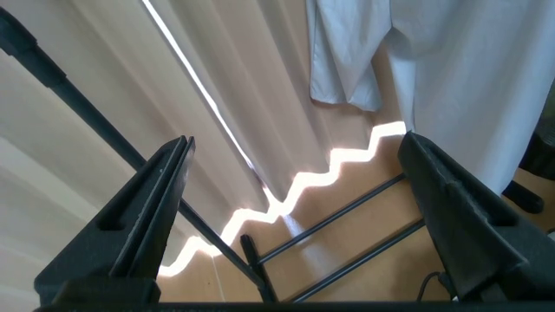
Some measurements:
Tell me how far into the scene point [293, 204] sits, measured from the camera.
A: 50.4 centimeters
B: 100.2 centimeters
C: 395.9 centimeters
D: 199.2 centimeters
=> B
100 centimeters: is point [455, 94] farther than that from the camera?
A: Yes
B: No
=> B
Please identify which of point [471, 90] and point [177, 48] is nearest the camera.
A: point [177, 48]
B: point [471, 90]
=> B
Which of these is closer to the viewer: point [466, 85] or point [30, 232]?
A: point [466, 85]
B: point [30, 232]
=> A
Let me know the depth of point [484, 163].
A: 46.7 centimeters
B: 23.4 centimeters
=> A
